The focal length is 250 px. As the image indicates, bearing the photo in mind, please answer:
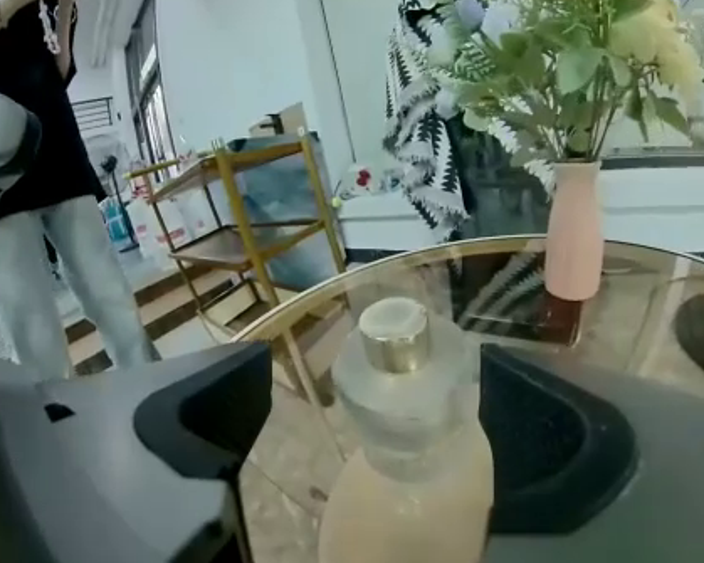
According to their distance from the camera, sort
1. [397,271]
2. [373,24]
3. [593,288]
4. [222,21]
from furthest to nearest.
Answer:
[222,21] → [373,24] → [397,271] → [593,288]

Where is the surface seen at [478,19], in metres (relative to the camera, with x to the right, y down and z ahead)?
(0.104, -0.208, 0.121)

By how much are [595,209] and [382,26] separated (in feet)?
4.556

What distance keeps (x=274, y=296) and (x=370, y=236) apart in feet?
2.961

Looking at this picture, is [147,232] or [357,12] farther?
[147,232]

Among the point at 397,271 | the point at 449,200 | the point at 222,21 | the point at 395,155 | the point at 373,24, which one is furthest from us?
the point at 222,21

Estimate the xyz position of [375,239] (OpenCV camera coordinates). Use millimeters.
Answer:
(127, -224, 1348)

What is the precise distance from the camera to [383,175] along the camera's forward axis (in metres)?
1.221

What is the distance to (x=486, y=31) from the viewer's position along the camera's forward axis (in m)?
0.125

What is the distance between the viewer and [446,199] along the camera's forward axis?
54.4 centimetres

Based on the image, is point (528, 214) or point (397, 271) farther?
point (528, 214)

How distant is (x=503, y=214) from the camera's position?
0.787 meters

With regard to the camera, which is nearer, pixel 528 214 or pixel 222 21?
pixel 528 214

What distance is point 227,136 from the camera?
165.8cm

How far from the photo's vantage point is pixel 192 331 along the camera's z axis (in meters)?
1.190

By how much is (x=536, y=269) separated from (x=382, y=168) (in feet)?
3.595

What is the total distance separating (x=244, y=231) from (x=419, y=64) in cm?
54.8

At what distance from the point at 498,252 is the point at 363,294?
0.705 ft

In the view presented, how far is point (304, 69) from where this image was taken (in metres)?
1.023

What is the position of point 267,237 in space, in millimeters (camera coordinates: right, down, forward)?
(-227, -111, 657)

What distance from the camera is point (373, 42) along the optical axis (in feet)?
3.029

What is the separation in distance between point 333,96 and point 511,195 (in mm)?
1097

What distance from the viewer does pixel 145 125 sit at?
337.5 centimetres
